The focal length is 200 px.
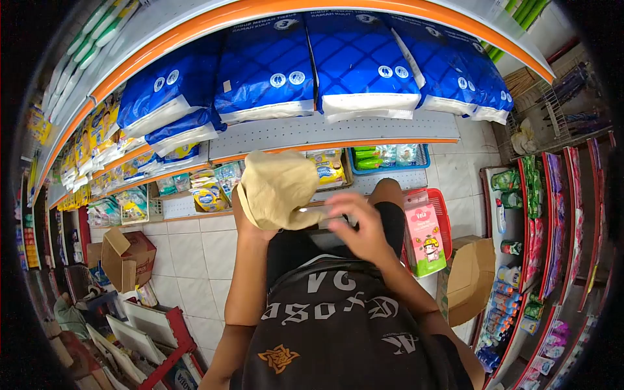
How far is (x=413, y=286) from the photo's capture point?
345 millimetres

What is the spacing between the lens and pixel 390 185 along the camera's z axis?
73.5 centimetres

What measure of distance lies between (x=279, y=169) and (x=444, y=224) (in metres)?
0.941

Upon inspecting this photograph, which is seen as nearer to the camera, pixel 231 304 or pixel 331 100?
pixel 331 100

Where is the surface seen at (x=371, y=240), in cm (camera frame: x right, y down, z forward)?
(9.1, 7.2, 31.4)

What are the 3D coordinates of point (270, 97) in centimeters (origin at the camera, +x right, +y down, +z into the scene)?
(-6.8, -14.9, 26.7)

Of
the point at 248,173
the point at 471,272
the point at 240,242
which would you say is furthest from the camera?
the point at 471,272

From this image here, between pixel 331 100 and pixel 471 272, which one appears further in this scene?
pixel 471 272

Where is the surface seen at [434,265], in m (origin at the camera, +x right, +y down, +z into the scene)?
(0.531, 0.312, 0.740)

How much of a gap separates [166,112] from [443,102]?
1.452 ft

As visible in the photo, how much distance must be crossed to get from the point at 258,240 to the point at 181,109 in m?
0.231

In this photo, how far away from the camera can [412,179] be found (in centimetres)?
90.9

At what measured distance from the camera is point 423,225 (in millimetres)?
768

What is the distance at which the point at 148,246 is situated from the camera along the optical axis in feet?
3.254

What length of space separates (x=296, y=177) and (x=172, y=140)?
0.241 meters

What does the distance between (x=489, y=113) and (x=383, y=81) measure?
298 millimetres

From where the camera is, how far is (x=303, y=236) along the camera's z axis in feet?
2.163

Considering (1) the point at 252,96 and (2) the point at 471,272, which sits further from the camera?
(2) the point at 471,272

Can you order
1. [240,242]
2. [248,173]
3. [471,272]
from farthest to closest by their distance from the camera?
[471,272]
[240,242]
[248,173]

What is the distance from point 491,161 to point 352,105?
1.585 metres

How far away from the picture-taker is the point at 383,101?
0.263 metres

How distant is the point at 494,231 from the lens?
3.179 feet

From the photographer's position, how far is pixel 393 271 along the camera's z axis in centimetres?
33.5
